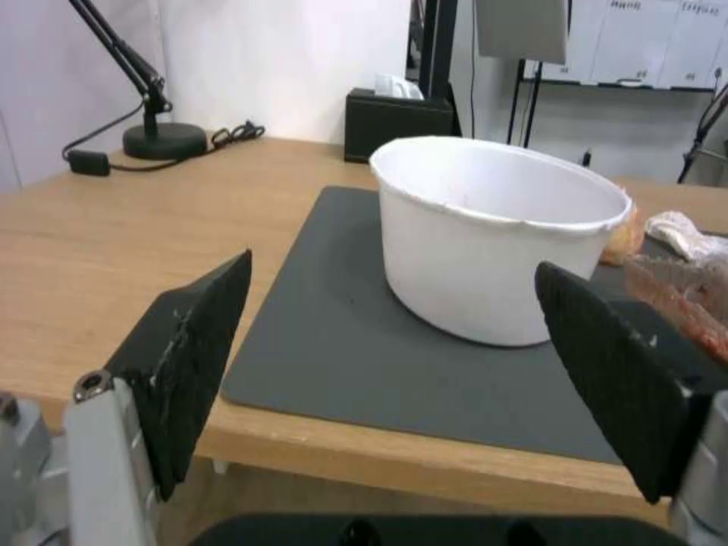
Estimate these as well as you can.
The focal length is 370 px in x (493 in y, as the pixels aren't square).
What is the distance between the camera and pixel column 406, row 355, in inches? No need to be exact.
~12in

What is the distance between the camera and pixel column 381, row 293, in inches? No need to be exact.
~15in

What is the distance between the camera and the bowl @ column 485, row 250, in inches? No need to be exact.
~11in

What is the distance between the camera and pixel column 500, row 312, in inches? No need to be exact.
~12in

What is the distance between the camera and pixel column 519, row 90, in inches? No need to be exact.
~105in

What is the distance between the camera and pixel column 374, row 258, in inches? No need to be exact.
~17in

